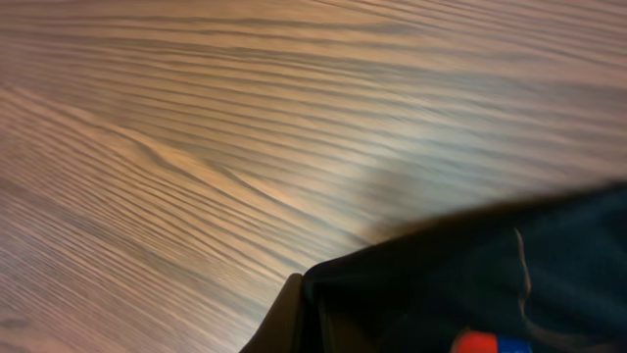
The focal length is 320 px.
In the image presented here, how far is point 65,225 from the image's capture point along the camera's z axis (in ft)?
0.781

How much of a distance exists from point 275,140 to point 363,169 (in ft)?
0.194

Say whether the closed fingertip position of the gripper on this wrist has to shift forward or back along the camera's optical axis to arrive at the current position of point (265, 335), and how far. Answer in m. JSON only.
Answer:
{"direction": "back", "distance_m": 0.035}

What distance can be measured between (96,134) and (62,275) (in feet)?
0.354

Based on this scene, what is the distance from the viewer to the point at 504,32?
0.584 ft

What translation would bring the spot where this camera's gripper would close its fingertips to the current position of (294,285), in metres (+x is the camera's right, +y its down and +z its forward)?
(-0.004, -0.006, -0.012)

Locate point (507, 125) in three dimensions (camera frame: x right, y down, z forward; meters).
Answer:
(0.109, -0.028, 0.175)

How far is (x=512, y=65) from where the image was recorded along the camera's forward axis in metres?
0.176

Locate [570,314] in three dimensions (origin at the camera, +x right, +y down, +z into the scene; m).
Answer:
(0.132, 0.070, 0.160)

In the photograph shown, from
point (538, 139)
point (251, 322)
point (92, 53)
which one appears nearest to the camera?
point (538, 139)

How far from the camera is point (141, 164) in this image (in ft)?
0.742

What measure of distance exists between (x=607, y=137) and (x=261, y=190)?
19.3 cm

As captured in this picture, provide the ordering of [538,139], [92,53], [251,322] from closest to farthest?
[538,139] < [251,322] < [92,53]

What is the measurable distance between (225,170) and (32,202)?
167 mm

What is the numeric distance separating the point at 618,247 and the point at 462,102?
10.4 cm

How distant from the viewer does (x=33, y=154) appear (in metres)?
0.249

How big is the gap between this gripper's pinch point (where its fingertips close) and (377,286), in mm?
102

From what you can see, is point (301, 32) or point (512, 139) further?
point (301, 32)

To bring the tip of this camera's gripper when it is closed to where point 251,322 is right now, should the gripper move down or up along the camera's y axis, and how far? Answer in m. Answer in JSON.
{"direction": "down", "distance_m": 0.058}

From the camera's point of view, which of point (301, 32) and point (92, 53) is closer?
point (301, 32)

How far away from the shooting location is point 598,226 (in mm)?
158

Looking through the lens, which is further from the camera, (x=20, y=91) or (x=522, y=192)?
(x=20, y=91)

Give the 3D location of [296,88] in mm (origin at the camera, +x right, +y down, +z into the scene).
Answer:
(-9, -55, 204)

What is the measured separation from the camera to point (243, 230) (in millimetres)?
206

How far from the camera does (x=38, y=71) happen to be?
25.4 centimetres

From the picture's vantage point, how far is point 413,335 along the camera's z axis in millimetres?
179

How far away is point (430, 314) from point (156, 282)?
7.01 inches
